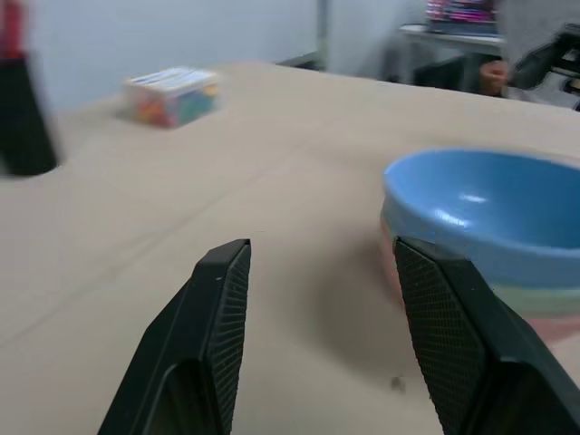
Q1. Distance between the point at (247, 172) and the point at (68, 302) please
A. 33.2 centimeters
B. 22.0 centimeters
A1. B

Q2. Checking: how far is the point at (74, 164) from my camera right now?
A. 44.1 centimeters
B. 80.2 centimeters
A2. A

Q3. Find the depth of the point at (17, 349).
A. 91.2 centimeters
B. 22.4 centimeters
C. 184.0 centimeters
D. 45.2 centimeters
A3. B

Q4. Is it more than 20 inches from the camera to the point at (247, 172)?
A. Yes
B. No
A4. B

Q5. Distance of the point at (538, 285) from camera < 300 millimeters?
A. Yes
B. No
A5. A

